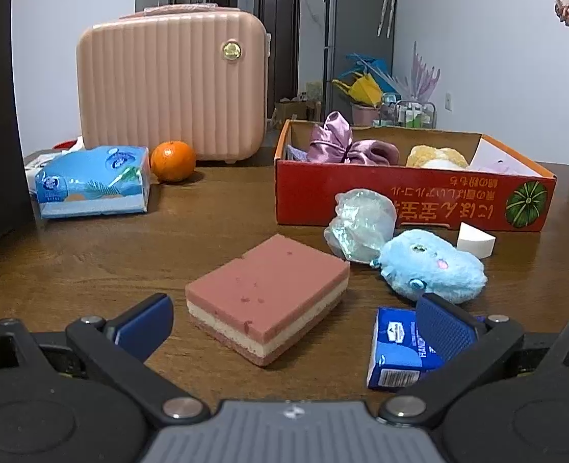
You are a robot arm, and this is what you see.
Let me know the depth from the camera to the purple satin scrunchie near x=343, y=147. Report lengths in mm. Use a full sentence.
Seen from the camera, the purple satin scrunchie near x=343, y=147 lies at a depth of 427 mm.
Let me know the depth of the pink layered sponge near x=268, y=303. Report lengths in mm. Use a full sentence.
Seen from the camera, the pink layered sponge near x=268, y=303 lies at a depth of 235 mm.
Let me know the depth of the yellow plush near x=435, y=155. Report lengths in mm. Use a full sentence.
Seen from the camera, the yellow plush near x=435, y=155 lies at a depth of 471 mm.
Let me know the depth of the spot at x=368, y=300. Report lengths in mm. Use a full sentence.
Seen from the camera, the spot at x=368, y=300 lies at a depth of 291 mm.
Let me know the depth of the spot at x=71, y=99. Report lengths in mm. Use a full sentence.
Seen from the camera, the spot at x=71, y=99 lies at a depth of 2524 mm.
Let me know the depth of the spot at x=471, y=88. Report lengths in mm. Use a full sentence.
Seen from the camera, the spot at x=471, y=88 lies at a depth of 1564 mm.
